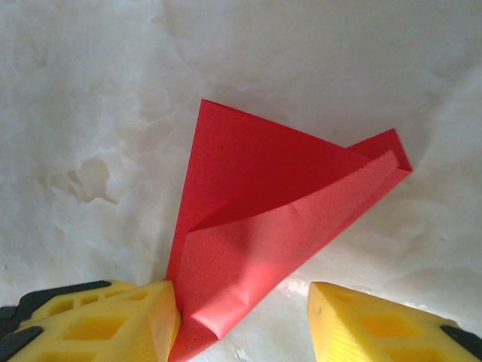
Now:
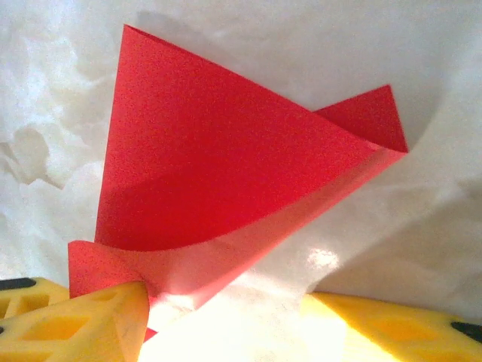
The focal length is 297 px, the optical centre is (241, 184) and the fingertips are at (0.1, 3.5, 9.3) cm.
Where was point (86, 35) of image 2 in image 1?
[148, 91]
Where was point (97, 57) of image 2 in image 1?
[155, 106]
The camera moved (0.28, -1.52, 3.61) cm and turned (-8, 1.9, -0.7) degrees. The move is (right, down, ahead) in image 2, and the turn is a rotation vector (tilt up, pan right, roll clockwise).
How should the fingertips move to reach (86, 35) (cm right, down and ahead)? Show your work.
Same point in image 1: (148, 91)
Lens distortion: small
Corrected for the turn = (148, 91) rotated by (8, -1.9, 0.7) degrees = (133, 40)
Disparity in x = 133 − 86 = 47 px
Pixels from centre = 133 − 241 = -108 px
Depth = (focal length × move right − pixels from centre × move ahead) ÷ disparity = (297 × 0.28 − (-108) × 3.61) ÷ 47 = (83.16 − (-389.88)) ÷ 47 = 473.04 ÷ 47 = 10.1 cm
Right of the camera = (x − centre x) × depth ÷ focal length = (86 − 241) × 10.1 ÷ 297 = -5.3 cm
Down from the camera = (y − centre y) × depth ÷ focal length = (35 − 184) × 10.1 ÷ 297 = -5.1 cm
Offset = (right, down, depth) − fingertips = (-5.3, -5.1, 10.1) − (0.1, 3.5, 9.3) = (-5.4, -8.6, 0.8) cm
Would closing now pinch that exact spot? no
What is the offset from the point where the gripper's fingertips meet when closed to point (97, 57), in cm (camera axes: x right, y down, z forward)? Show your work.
Same point in image 1: (155, 106)
Lens distortion: small
Corrected for the turn = (155, 106) rotated by (8, -1.9, 0.7) degrees = (141, 57)
Disparity in x = 141 − 97 = 44 px
Pixels from centre = 141 − 241 = -100 px
Depth = (focal length × move right − pixels from centre × move ahead) ÷ disparity = (297 × 0.28 − (-100) × 3.61) ÷ 44 = (83.16 − (-361)) ÷ 44 = 444.16 ÷ 44 = 10.1 cm
Right of the camera = (x − centre x) × depth ÷ focal length = (97 − 241) × 10.1 ÷ 297 = -4.9 cm
Down from the camera = (y − centre y) × depth ÷ focal length = (57 − 184) × 10.1 ÷ 297 = -4.3 cm
Offset = (right, down, depth) − fingertips = (-4.9, -4.3, 10.1) − (0.1, 3.5, 9.3) = (-5.0, -7.8, 0.8) cm
Would closing now pinch that exact spot? no
